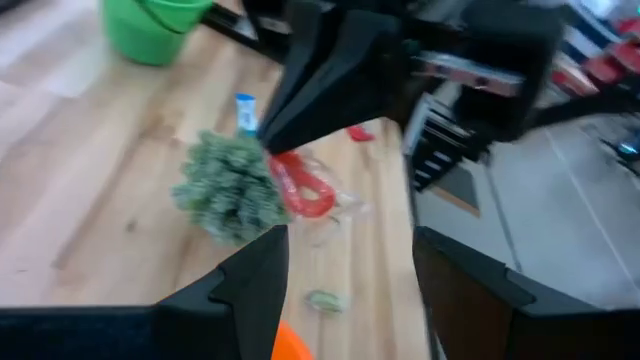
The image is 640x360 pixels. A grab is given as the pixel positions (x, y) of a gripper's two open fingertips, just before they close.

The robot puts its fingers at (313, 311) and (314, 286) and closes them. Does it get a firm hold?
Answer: Yes

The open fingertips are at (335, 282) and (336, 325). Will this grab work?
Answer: No

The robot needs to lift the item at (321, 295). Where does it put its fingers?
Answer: [[320, 283], [323, 318]]

